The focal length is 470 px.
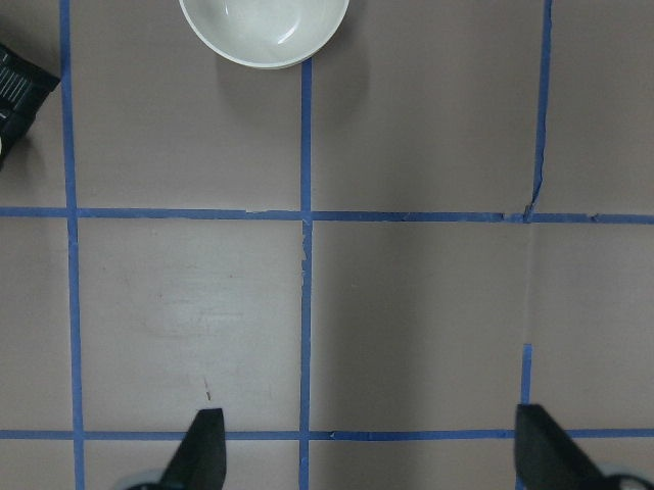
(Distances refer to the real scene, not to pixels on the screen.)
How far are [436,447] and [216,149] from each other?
399 millimetres

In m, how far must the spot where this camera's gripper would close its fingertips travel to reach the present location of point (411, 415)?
0.387

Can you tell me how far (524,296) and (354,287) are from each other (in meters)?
0.184

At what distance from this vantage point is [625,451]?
0.529 metres

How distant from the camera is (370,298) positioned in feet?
1.654

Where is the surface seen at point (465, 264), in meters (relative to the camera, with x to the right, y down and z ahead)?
(0.144, 0.019, 0.503)

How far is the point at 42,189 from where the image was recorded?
48.2 centimetres

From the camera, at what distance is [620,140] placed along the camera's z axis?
0.497 meters

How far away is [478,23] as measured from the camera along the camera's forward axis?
481mm

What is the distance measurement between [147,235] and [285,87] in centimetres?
20.8

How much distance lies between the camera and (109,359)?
0.501 m

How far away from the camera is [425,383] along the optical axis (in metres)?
0.514

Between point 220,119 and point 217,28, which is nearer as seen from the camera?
point 217,28

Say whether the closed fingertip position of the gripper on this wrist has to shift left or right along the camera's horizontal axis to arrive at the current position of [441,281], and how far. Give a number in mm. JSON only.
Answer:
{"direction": "right", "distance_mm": 107}

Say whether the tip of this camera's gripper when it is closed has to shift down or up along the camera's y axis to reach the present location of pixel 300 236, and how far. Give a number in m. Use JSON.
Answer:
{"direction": "up", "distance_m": 0.069}

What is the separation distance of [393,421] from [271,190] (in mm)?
282

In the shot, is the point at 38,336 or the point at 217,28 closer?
the point at 217,28

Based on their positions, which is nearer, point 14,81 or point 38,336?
point 14,81

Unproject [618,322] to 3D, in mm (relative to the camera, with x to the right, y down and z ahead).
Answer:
(314, 82, 514)

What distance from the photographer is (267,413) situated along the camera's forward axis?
0.512 metres

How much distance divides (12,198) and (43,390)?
0.669 feet

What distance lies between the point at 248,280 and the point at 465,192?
0.245 meters

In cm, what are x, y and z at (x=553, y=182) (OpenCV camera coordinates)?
(23.5, -6.8, 49.8)

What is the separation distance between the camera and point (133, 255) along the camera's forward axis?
492 mm

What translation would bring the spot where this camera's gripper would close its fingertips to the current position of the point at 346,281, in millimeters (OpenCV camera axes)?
(6, -21, 342)
